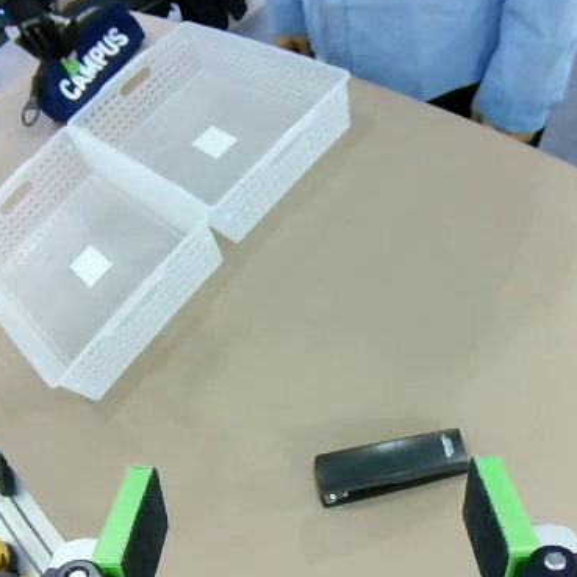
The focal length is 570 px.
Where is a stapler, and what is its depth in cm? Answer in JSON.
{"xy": [391, 468], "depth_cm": 40.2}
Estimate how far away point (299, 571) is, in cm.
42.0
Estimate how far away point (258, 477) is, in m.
0.464
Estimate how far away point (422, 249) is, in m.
0.525
